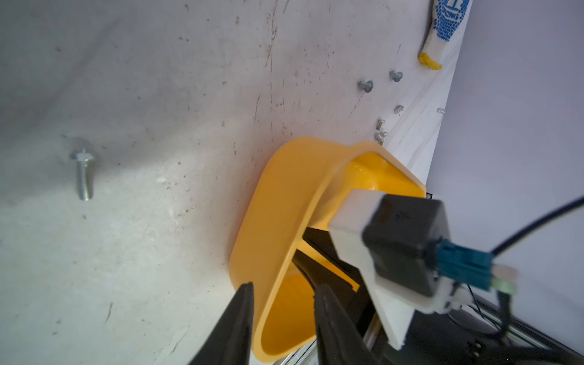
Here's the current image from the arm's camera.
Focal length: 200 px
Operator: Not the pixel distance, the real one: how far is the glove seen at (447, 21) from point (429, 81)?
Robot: approximately 7.9 cm
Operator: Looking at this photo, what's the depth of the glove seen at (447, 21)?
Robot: approximately 30.0 cm
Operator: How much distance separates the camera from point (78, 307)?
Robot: approximately 11.6 cm
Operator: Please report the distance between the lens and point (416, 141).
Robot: approximately 40.6 cm
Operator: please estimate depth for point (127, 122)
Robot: approximately 10.5 cm
